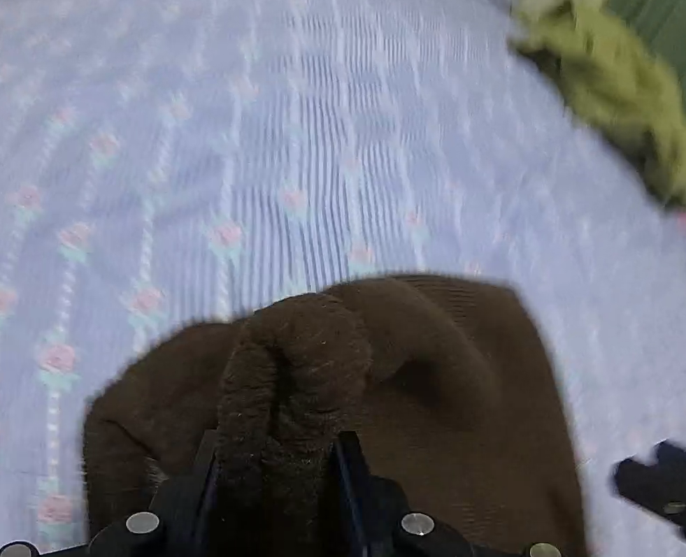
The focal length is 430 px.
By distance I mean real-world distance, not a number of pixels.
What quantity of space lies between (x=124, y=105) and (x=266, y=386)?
1.074 feet

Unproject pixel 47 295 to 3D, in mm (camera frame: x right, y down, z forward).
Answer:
(-180, 6, 218)

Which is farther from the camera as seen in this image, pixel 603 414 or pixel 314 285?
pixel 603 414

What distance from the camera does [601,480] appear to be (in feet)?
0.985

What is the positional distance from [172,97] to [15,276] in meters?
0.205

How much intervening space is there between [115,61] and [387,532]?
1.455 feet

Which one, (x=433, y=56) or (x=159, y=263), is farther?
(x=433, y=56)

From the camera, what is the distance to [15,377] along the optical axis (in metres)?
0.190

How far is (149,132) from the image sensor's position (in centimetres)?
30.4

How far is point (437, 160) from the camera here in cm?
40.6

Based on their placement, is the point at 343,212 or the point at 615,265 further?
the point at 615,265

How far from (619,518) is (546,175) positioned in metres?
0.391

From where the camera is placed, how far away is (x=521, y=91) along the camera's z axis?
611 millimetres

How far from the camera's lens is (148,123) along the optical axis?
1.015 ft

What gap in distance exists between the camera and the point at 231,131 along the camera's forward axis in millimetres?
331

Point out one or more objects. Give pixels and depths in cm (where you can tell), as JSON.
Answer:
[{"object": "blue flowered bedspread", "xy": [215, 105], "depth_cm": 34.1}, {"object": "dark brown pants", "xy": [459, 406]}]

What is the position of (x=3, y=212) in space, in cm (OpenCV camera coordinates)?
(-23.6, -5.6, 23.2)

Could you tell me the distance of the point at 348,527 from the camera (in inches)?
2.91
